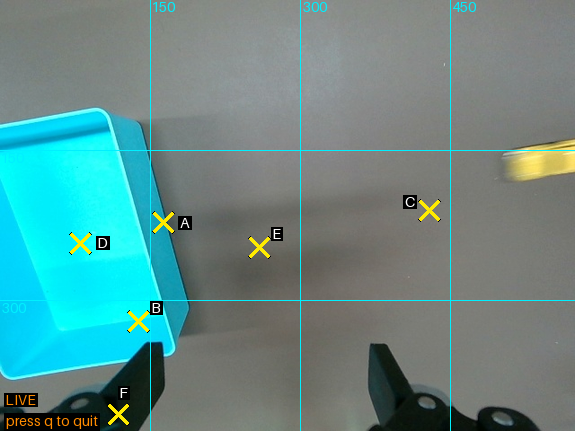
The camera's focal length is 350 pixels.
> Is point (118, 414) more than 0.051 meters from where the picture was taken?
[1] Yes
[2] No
[1] Yes
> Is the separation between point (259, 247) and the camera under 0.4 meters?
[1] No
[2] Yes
[1] No
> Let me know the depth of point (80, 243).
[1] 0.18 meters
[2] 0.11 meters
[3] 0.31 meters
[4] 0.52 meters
[4] 0.52 meters
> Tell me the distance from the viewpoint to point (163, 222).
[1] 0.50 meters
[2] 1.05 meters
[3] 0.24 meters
[1] 0.50 meters
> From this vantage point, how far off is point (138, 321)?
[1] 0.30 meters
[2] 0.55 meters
[2] 0.55 meters
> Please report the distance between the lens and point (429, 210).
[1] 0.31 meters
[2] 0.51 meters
[2] 0.51 meters
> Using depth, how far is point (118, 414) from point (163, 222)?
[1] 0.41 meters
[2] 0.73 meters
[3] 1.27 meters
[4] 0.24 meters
[1] 0.41 meters
